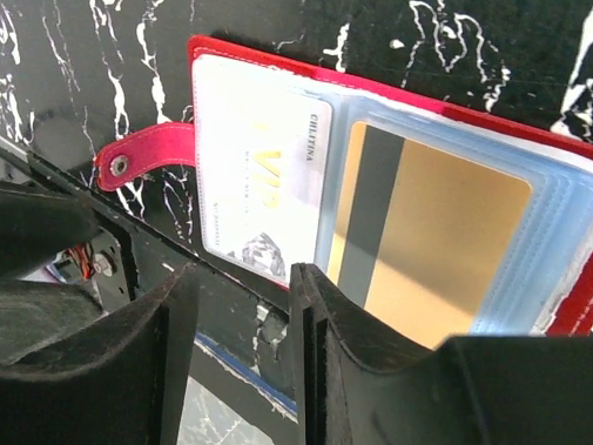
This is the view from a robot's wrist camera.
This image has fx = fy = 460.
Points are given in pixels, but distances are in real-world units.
[request] distance from the spot at pixel 191,247 to the spot at pixel 310,141? No need to be exact.
[reply] approx 12 cm
[request] How far off is the spot at pixel 564,328 from whoever took this picture? No need to be exact.
[reply] Looks like 14 cm.
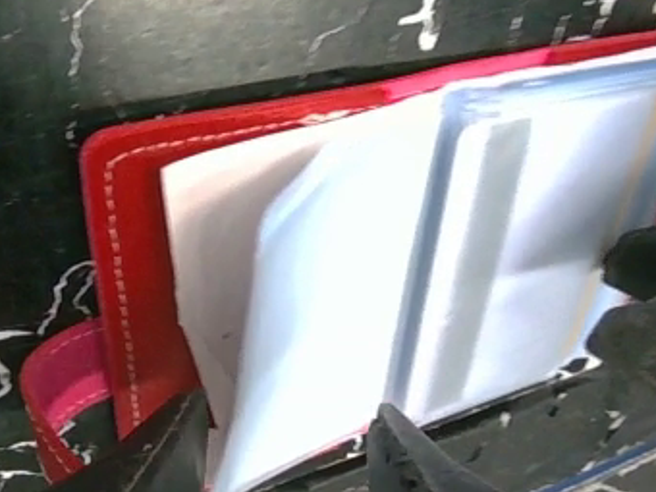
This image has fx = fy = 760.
[request] distance from the spot at pixel 587,85 to the spot at pixel 184,110? No need to be exact.
[reply] approx 9 cm
[request] How far off is the spot at pixel 504,307 from whoever took this picture? No need to be exact.
[reply] Looks like 20 cm.
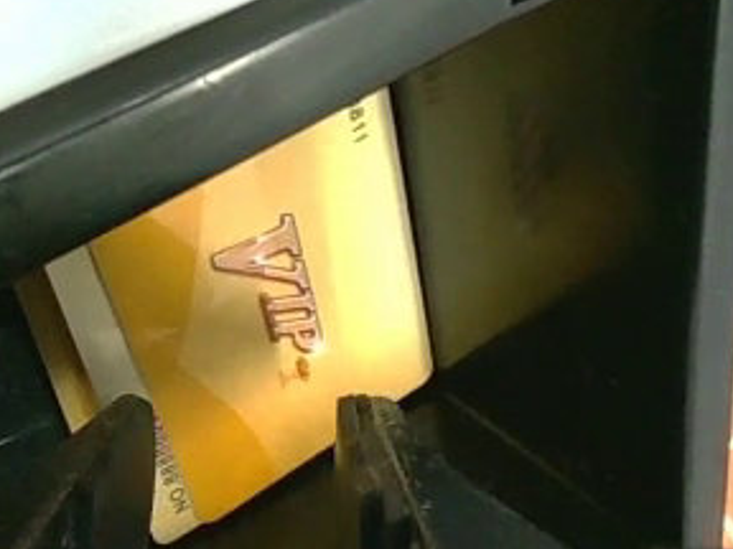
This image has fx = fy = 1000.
[request] distance from the spot at pixel 184,130 to the spot at pixel 622,169? No need to be exact.
[reply] approx 7 cm
[request] How far off is the spot at pixel 622,169 from whoever took this picture? No need to be exact.
[reply] Looks like 13 cm.
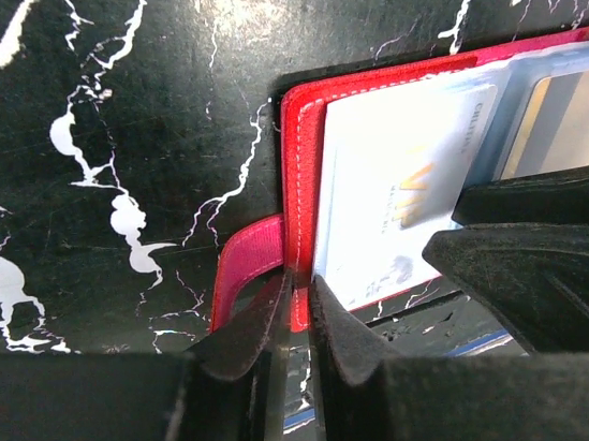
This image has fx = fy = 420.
[request] distance from the spot at pixel 158,140 to the spot at pixel 10,137? No need to be exact.
[reply] approx 3 cm
[request] How far off is the spot at pixel 10,137 from whoever took this picture? No need to be exact.
[reply] Looks like 9 cm.
